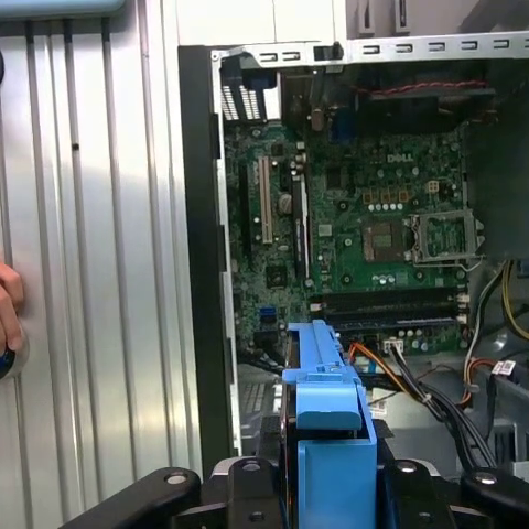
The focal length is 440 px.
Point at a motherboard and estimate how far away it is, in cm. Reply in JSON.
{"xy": [353, 234], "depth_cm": 44.7}
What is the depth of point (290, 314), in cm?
44.6
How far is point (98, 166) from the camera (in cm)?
46.1
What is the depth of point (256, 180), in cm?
44.3
